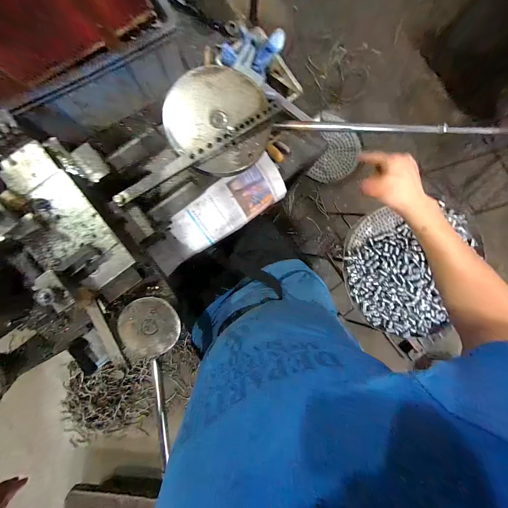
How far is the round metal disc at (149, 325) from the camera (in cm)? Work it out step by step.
Opposite edges: (116, 328), (181, 328)
Real size ≈ 10.8 cm
Size in pixels = 181 − 116 = 65 px
Focal length ≈ 220 px
Depth = focal length × real size ÷ size in pixels = 220 × 10.8 ÷ 65 = 36.6 cm
